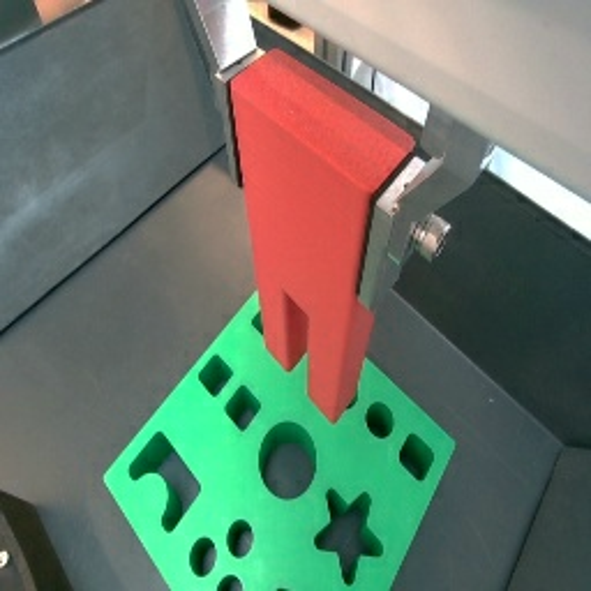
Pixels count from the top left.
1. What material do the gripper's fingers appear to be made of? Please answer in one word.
Metal
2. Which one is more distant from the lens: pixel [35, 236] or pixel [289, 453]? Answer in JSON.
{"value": "pixel [35, 236]"}
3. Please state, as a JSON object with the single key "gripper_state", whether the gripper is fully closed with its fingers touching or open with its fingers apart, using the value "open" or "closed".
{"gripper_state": "open"}
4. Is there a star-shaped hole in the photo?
Yes, there is a star-shaped hole.
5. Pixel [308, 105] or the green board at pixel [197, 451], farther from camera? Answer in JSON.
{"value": "green board at pixel [197, 451]"}
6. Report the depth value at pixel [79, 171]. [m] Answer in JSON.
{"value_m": 0.481}
